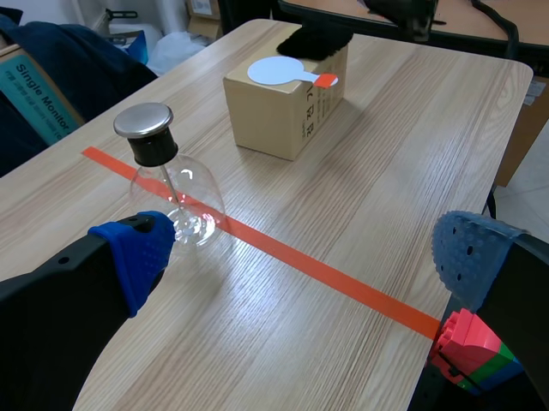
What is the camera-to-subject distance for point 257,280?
0.35 meters

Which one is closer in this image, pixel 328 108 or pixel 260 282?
pixel 260 282

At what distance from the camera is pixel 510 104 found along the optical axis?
50.2 cm

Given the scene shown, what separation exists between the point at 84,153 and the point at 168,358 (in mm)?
359

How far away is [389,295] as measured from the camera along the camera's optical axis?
325mm

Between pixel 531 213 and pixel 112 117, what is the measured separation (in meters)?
1.30

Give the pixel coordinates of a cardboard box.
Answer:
(274, 116)

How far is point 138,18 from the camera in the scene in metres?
2.35

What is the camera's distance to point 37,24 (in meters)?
0.55

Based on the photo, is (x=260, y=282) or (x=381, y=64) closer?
(x=260, y=282)

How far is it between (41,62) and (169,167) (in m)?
0.41

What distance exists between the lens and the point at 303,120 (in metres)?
0.43

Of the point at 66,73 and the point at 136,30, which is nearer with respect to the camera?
the point at 66,73

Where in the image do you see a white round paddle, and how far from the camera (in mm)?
(276, 70), 411 mm

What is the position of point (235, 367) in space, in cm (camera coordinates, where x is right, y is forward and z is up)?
(-3.7, 29.4, -13.6)

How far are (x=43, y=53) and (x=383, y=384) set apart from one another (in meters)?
0.66

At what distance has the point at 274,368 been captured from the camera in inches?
11.47

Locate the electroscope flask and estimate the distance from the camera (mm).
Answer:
(176, 193), 329 mm

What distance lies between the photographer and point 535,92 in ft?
2.55

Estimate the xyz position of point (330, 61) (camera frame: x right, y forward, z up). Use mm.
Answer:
(70, 443, 201)
